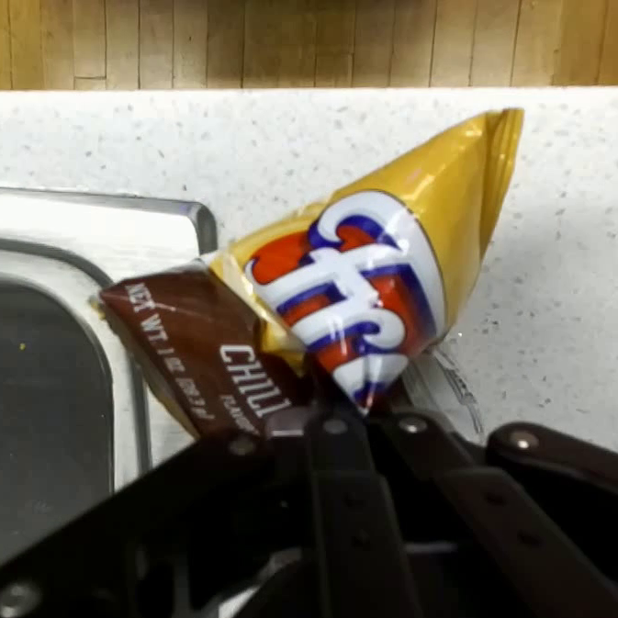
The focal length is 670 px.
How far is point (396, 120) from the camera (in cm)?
24.3
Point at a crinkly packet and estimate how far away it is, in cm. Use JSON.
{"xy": [329, 297], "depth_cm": 14.0}
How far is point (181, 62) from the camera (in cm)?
110.5
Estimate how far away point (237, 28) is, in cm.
107.4
